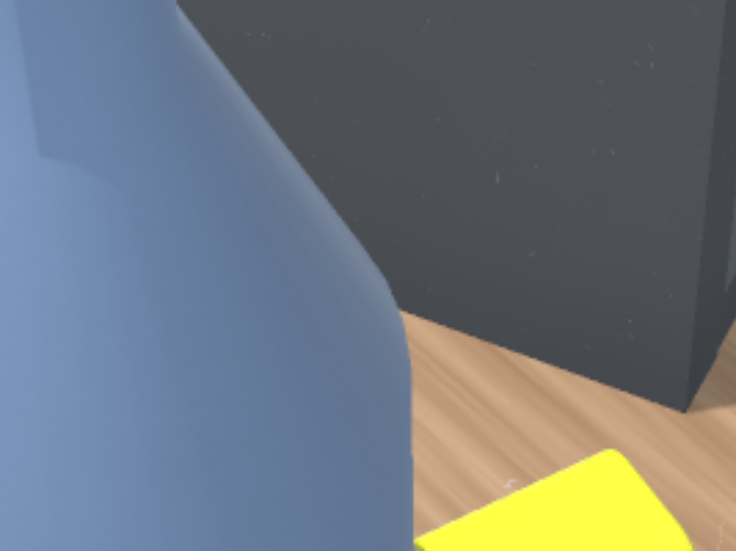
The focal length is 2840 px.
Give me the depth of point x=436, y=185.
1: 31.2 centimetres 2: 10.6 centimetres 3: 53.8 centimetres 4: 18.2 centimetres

3: 53.8 centimetres

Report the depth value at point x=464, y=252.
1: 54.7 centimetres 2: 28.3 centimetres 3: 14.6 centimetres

1: 54.7 centimetres

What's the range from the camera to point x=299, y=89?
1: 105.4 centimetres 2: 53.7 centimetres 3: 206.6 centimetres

2: 53.7 centimetres

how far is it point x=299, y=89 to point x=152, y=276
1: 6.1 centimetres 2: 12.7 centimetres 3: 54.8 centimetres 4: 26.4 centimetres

4: 26.4 centimetres

